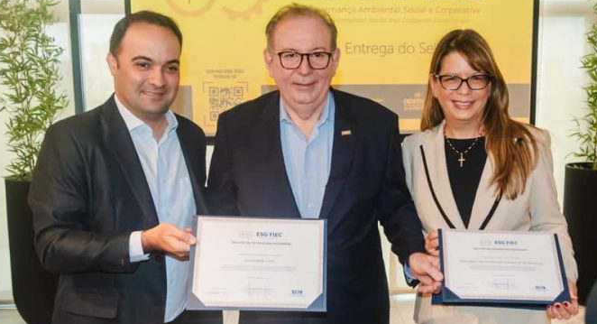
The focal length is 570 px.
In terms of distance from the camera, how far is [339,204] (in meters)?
2.21

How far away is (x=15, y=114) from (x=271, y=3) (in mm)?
2403

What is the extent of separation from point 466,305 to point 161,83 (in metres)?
1.42

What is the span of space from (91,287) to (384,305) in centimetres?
117

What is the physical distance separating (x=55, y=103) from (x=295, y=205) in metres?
2.97

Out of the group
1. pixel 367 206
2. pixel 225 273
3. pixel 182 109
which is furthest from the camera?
pixel 182 109

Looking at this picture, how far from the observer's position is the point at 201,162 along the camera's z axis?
242 centimetres

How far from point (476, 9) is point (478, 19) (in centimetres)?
9

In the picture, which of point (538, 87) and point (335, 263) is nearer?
point (335, 263)

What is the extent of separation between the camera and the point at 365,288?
2.32 meters

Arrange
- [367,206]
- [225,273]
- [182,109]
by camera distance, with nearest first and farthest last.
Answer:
[225,273], [367,206], [182,109]

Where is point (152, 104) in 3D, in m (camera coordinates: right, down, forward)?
(-0.56, -0.22, 2.19)

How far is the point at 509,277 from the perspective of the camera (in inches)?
77.7

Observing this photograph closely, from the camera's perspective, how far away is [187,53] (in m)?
4.84

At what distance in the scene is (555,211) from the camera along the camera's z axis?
218 centimetres

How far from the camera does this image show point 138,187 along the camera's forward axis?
6.80 ft

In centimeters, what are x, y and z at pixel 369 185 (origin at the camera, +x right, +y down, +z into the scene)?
(28, 9, 228)

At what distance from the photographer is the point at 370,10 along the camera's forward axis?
4848 millimetres

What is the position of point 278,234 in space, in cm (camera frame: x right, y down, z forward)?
(-7, 25, 197)

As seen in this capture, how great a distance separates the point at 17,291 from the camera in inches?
177

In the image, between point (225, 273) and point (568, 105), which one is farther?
point (568, 105)

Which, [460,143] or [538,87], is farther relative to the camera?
[538,87]

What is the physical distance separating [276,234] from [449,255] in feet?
2.02
